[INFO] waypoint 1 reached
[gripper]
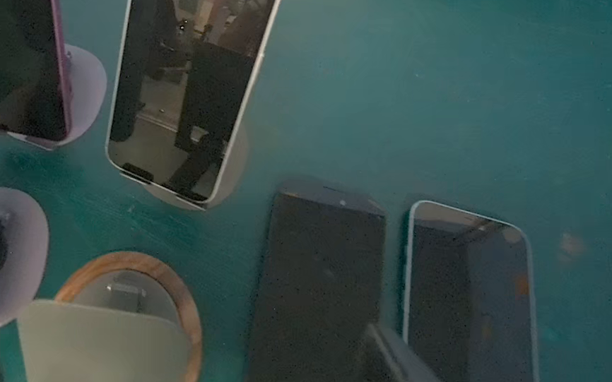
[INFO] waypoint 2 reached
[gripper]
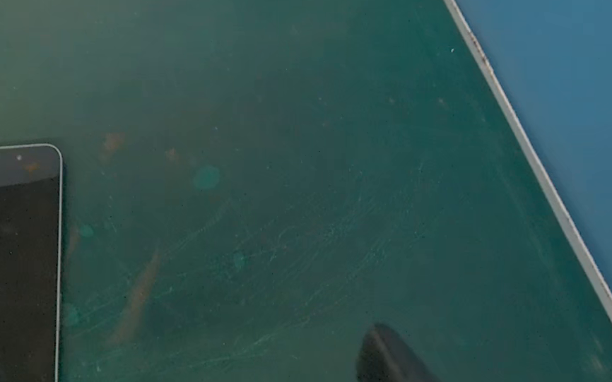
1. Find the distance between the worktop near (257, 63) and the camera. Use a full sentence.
The distance between the lens and the worktop near (257, 63) is 14.4 inches.
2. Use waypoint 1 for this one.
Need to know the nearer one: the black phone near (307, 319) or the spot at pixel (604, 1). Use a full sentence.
Checking the black phone near (307, 319) against the spot at pixel (604, 1), the one with less depth is the black phone near (307, 319).
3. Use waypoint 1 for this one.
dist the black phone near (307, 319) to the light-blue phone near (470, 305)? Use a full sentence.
The 3D distance between the black phone near (307, 319) and the light-blue phone near (470, 305) comes to 3.9 inches.
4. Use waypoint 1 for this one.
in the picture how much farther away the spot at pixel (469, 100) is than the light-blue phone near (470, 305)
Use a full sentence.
The front-to-back separation from the light-blue phone near (470, 305) back to the spot at pixel (469, 100) is 2.3 inches.
